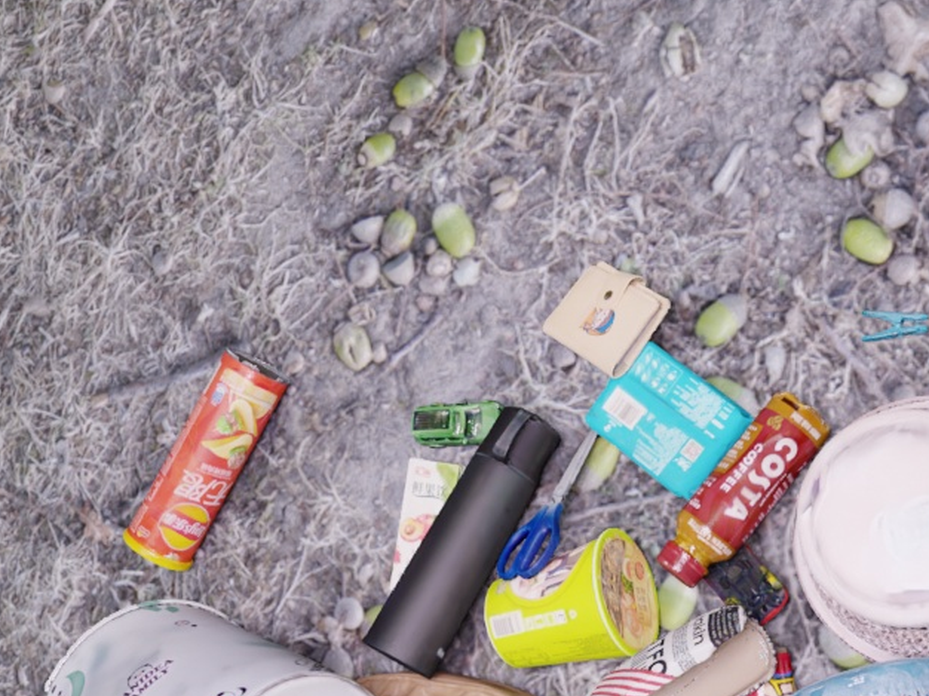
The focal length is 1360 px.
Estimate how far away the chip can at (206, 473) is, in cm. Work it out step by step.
Edges: (258, 363), (151, 562)
True size across the line of sight ≈ 22.0 cm
Size in pixels = √((258 − 151)² + (562 − 363)²) = 226 px
Depth = focal length × true size / size in pixels = 1360 × 22.0 / 226 = 132.4 cm
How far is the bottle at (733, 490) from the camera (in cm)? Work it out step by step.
Edges: (808, 405), (674, 576)
True size across the line of sight ≈ 17.8 cm
Size in pixels = √((808 − 674)² + (576 − 405)²) = 217 px
Depth = focal length × true size / size in pixels = 1360 × 17.8 / 217 = 111.6 cm
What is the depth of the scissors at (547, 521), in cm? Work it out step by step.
Edges: (597, 438), (496, 574)
True size across the line of sight ≈ 14.8 cm
Size in pixels = √((597 − 496)² + (574 − 438)²) = 169 px
Depth = focal length × true size / size in pixels = 1360 × 14.8 / 169 = 119.1 cm
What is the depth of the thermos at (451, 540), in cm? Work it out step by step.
Edges: (540, 416), (396, 662)
True size across the line of sight ≈ 24.6 cm
Size in pixels = √((540 − 396)² + (662 − 416)²) = 285 px
Depth = focal length × true size / size in pixels = 1360 × 24.6 / 285 = 117.4 cm
